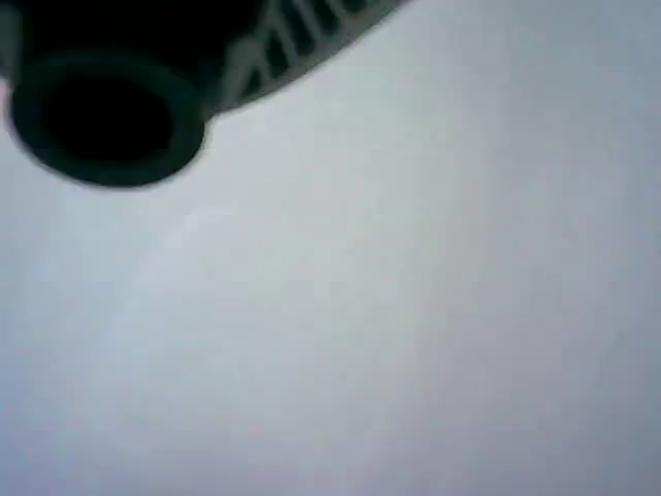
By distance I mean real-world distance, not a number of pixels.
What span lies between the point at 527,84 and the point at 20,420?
30.9 centimetres

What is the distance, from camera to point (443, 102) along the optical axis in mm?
210

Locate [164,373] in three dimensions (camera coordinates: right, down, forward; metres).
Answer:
(-0.093, 0.066, 0.245)

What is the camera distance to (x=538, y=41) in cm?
20.2

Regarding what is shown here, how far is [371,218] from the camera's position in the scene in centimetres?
22.3

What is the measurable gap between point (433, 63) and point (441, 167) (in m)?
0.046

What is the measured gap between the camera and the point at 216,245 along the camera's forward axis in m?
0.228

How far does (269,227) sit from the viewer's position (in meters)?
0.225

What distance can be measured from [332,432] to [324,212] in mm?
121

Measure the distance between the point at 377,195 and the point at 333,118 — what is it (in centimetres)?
4.1

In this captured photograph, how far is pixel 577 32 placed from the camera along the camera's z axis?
20.1cm

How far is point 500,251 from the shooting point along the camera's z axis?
0.744 ft

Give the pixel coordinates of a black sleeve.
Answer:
(104, 123)

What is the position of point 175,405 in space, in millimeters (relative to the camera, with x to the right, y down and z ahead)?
(-89, 84, 250)

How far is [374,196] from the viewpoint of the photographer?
0.723 ft
